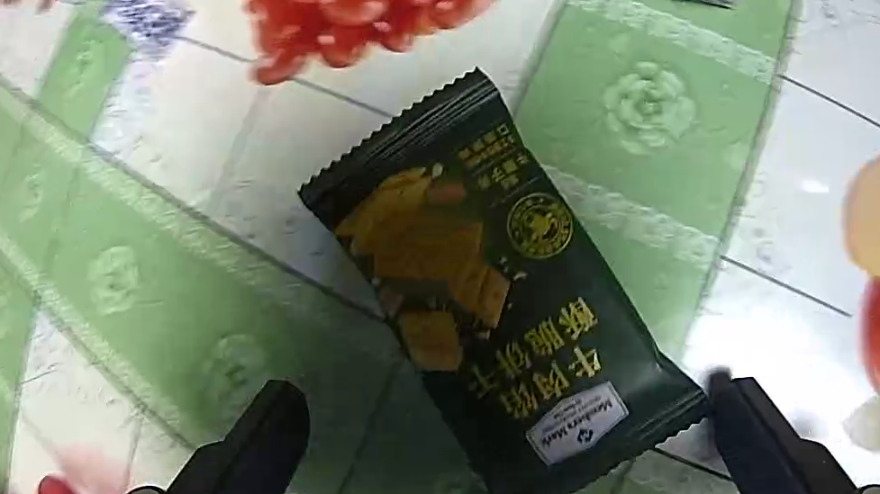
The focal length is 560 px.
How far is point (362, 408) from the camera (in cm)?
12.7
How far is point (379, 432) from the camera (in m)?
0.13
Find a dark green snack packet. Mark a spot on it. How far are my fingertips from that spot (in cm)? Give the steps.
Where the fingertips would meet: at (506, 376), depth ≈ 13.1 cm
Dark green snack packet: at (537, 358), depth ≈ 11.4 cm
Ahead = object depth − fingertip depth = 11.4 − 13.1 = -1.7 cm
Right of the fingertips ≈ 0.6 cm
Down from the fingertips ≈ -0.8 cm
Straight-line distance = √(ahead² + right² + down²) = √((-1.7)² + 0.6² + (-0.8)²) = 2.0 cm
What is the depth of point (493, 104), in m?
0.13
